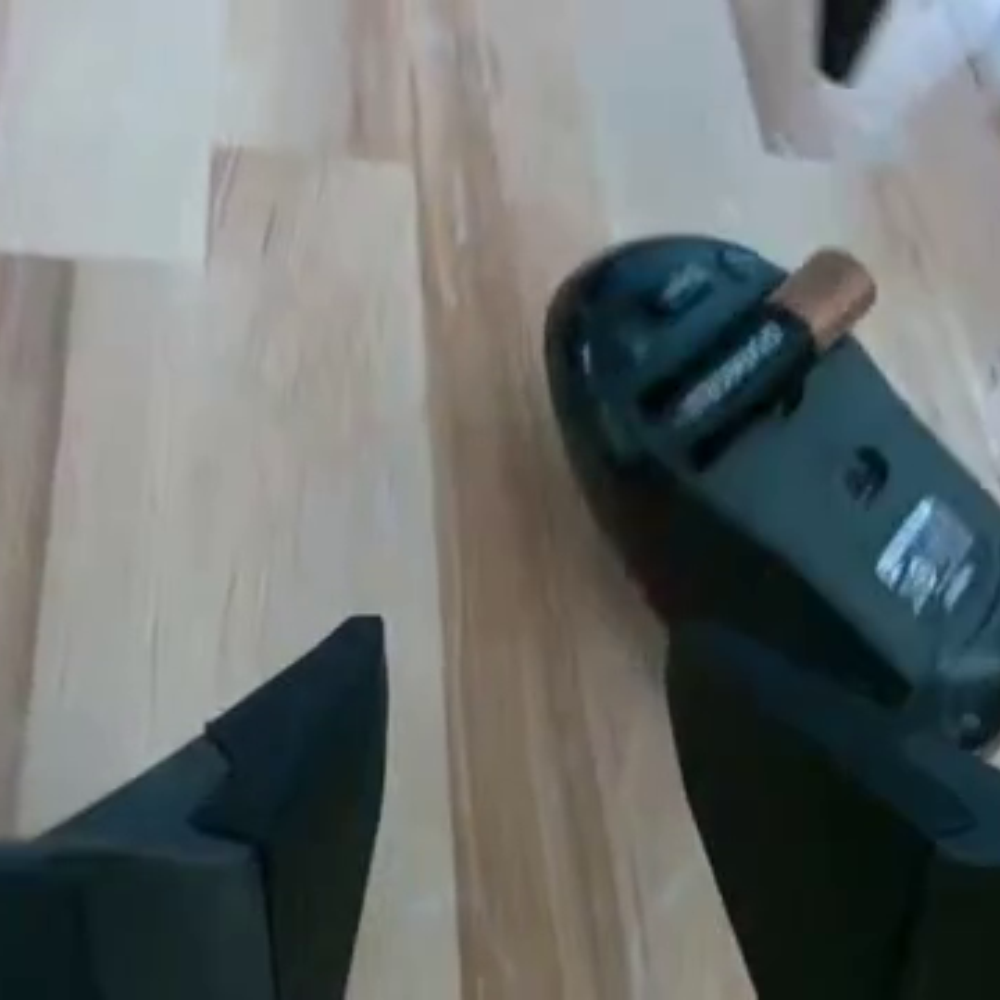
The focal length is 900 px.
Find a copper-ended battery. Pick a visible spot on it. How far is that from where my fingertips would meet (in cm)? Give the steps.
Where the fingertips would meet: at (537, 667), depth: about 11.0 cm
Copper-ended battery: at (815, 293), depth: about 15.4 cm
Forward = object depth - fingertip depth = 15.4 - 11.0 = 4.4 cm
Right of the fingertips: about 5.2 cm
Down from the fingertips: about -5.6 cm
Straight-line distance = sqrt(forward^2 + right^2 + down^2) = sqrt(4.4^2 + 5.2^2 + (-5.6)^2) = 8.8 cm
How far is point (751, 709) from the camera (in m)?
0.083
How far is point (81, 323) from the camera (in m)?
0.175
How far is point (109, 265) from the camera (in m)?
0.181
